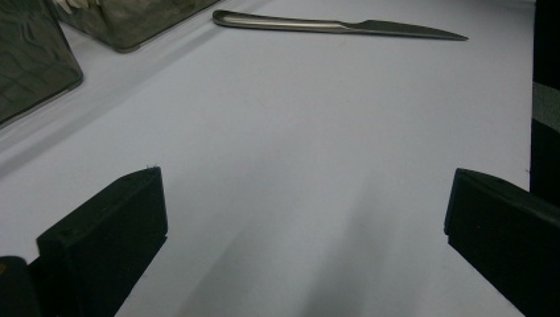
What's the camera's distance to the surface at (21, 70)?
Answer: 14.9 cm.
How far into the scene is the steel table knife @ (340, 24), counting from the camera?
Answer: 24.9 cm.
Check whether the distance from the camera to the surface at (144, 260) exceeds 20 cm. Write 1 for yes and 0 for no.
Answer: 0
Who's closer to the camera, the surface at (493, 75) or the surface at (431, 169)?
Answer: The surface at (431, 169).
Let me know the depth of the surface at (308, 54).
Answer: 22.8 cm.
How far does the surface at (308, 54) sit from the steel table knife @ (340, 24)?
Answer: 5.0 cm.
